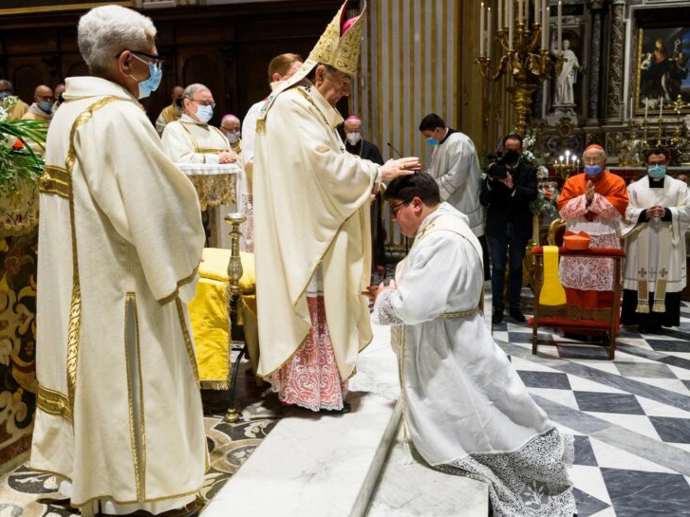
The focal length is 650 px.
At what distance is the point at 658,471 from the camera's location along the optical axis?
3.39 meters

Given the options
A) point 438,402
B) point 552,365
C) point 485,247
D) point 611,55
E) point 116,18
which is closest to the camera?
point 116,18

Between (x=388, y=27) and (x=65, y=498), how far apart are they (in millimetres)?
7742

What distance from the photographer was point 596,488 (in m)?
3.24

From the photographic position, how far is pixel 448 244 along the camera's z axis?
2.84 meters

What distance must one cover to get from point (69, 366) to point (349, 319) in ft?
4.67

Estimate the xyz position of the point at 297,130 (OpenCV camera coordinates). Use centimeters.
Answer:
(-22, -60, 306)

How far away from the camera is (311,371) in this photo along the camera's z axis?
3202 millimetres

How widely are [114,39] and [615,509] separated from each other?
116 inches

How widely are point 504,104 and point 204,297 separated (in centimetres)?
728

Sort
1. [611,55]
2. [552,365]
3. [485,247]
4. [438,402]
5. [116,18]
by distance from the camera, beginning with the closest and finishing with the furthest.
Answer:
[116,18] → [438,402] → [552,365] → [485,247] → [611,55]

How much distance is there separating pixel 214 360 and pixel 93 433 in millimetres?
1239

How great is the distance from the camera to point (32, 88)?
1028 centimetres

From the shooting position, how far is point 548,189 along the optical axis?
730 centimetres

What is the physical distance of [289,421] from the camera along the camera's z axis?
10.3ft

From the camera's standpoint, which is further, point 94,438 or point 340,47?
point 340,47

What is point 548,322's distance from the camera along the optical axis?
5397mm

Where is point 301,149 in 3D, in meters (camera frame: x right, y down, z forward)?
(-0.21, -0.51, 3.06)

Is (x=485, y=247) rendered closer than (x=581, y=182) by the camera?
No

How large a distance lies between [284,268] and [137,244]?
1113 millimetres

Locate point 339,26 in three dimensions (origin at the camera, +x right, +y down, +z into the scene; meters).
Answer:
(-0.03, -1.09, 3.04)

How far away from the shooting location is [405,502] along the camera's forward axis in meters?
2.76

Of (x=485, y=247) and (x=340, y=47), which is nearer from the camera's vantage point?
(x=340, y=47)
